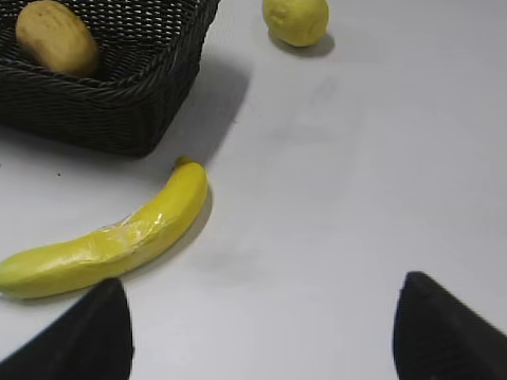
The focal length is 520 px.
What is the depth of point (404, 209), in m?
0.423
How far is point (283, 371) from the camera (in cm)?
34.3
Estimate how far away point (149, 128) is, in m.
0.430
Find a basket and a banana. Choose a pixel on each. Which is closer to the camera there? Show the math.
Basket: pixel (148, 22), depth ≈ 52.6 cm
Banana: pixel (54, 269), depth ≈ 36.2 cm
Comparison: 36.2 < 52.6
Closer: banana
